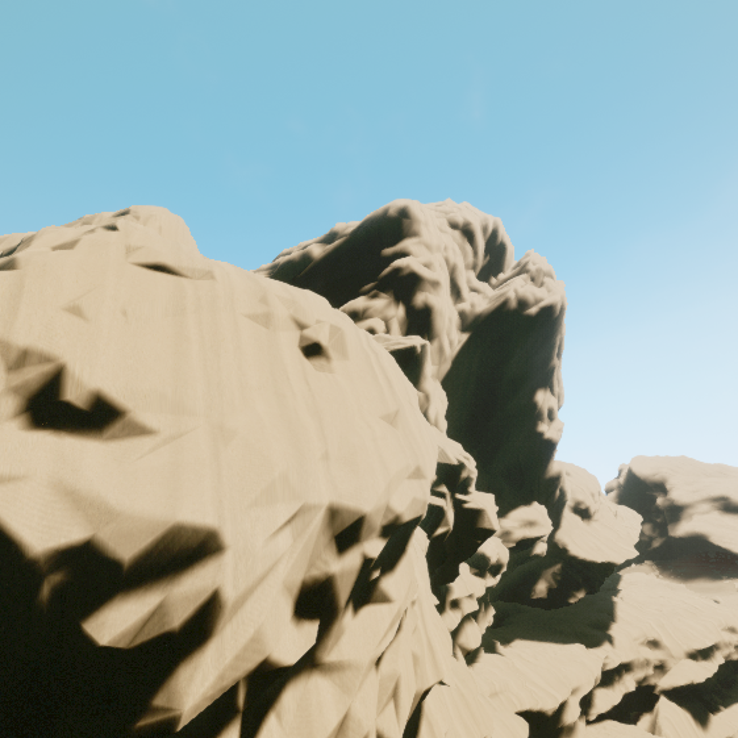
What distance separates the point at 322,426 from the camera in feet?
30.3

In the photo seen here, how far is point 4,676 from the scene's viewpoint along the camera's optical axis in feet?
18.7

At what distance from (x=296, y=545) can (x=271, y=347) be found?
5038 millimetres

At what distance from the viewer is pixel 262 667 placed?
6.81 m

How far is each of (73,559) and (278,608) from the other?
305cm

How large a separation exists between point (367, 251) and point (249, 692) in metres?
26.4

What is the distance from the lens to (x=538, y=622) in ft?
133

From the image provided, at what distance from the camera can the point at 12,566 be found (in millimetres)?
6024

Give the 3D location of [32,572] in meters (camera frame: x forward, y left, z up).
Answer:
(6.06, 4.56, -2.75)

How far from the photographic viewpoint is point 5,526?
6.14 m

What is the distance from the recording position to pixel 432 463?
37.6 ft

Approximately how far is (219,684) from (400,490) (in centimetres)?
487

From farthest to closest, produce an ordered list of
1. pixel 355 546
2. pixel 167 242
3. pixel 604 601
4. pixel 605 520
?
pixel 605 520
pixel 604 601
pixel 167 242
pixel 355 546

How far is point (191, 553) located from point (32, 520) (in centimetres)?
221

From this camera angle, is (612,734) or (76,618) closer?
(76,618)

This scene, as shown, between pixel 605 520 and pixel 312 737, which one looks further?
pixel 605 520

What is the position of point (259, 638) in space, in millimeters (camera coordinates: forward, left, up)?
(6635, 1629, -4056)

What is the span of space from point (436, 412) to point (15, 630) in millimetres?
20051

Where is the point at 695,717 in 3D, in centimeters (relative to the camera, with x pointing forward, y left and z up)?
(3286, -2544, -2701)

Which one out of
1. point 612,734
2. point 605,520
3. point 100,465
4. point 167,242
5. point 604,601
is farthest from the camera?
point 605,520

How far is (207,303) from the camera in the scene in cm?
1046

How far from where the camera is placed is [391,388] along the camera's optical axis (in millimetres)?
12292

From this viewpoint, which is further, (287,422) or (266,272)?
(266,272)
